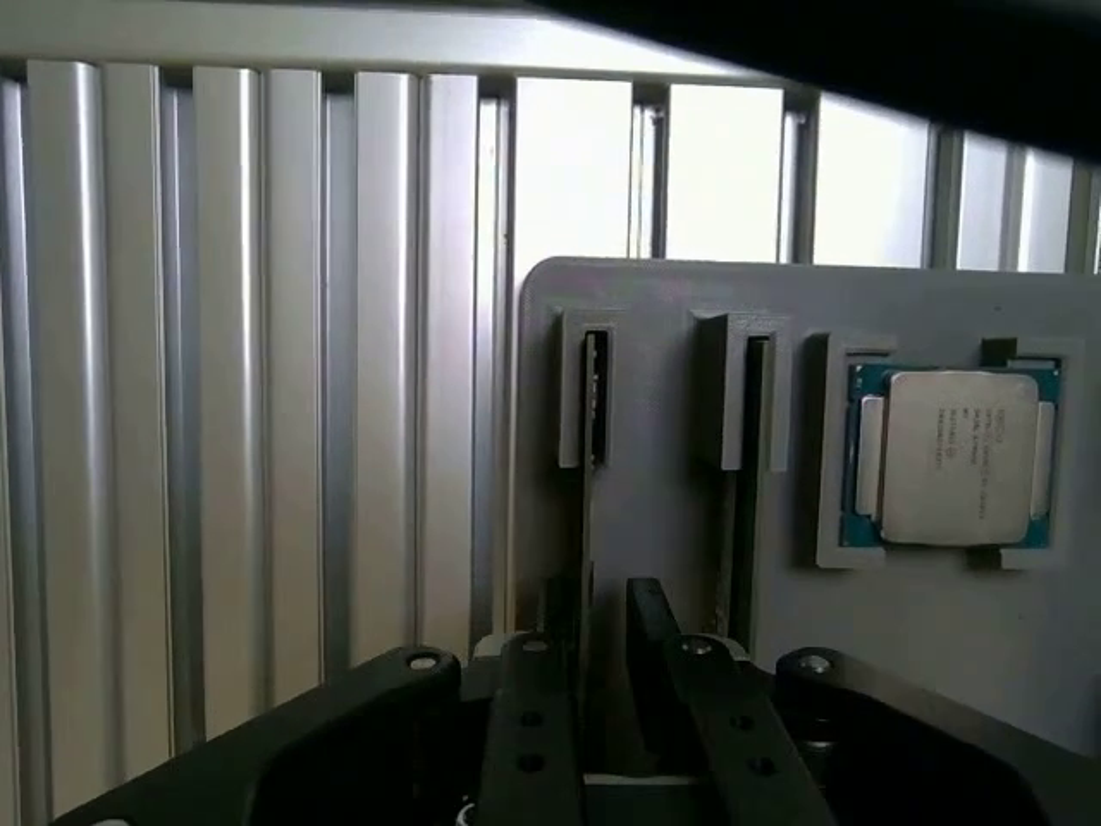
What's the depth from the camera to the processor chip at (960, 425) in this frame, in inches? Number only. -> 6.4
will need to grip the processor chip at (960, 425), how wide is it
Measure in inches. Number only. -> 1.5
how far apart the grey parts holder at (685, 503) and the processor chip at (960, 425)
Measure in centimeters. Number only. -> 6.8
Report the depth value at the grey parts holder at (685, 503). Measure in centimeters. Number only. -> 17.4
